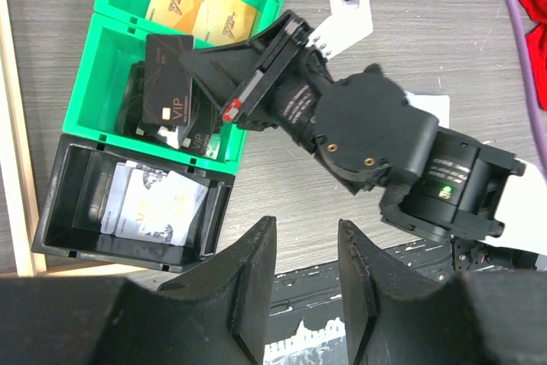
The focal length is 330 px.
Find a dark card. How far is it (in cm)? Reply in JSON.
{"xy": [169, 79], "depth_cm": 31.5}
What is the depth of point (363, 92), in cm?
18.2
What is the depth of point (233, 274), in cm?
8.2
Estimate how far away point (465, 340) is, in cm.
3.4
